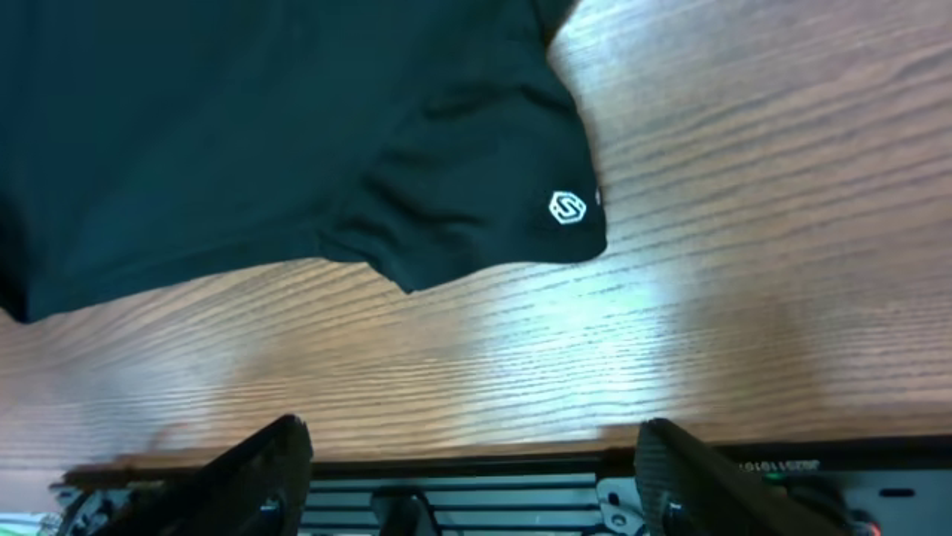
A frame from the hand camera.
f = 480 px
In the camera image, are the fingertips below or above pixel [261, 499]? above
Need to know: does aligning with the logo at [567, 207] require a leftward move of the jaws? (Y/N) N
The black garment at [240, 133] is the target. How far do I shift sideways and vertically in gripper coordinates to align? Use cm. 14.2 centimeters to the left, 2.4 centimeters up
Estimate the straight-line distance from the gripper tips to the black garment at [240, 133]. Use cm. 26.7 centimeters
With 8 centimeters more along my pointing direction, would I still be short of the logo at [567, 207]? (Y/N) Y
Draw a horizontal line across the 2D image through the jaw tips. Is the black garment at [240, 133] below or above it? above
